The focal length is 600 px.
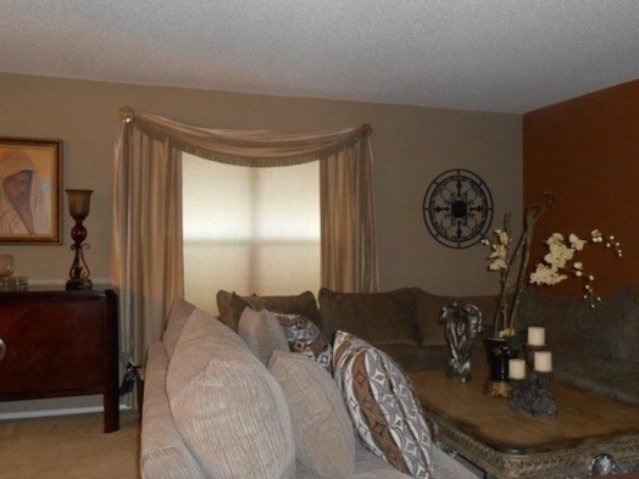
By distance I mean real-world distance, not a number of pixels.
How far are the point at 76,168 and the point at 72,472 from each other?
7.18 ft

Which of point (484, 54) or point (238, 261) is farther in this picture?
point (238, 261)

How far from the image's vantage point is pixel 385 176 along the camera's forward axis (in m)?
5.22

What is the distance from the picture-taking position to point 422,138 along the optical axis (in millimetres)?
5327

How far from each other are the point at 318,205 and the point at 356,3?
227 cm

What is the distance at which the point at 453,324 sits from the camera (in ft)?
10.4

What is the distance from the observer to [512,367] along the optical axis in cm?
287

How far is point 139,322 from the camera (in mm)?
4457

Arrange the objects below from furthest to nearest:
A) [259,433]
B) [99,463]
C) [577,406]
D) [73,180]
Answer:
[73,180], [99,463], [577,406], [259,433]

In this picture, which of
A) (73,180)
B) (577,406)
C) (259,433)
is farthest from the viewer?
(73,180)

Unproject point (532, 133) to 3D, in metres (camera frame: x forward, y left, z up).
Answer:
(5.52, -1.95, 0.97)

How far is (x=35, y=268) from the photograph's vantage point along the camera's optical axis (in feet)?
14.4

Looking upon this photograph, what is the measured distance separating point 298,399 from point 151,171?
10.4 ft

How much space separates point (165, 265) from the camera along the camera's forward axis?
4.54 metres

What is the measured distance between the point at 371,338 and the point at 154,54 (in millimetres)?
2429

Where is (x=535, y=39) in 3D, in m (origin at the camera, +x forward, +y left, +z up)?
(3.49, -1.26, 1.16)

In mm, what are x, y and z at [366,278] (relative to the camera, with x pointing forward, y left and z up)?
(5041, -394, -328)

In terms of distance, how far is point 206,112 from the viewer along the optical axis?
4.74 meters

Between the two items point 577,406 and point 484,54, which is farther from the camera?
point 484,54

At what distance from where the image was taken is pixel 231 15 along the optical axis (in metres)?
3.13

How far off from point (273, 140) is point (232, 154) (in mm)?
354

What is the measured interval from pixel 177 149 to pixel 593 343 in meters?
3.32
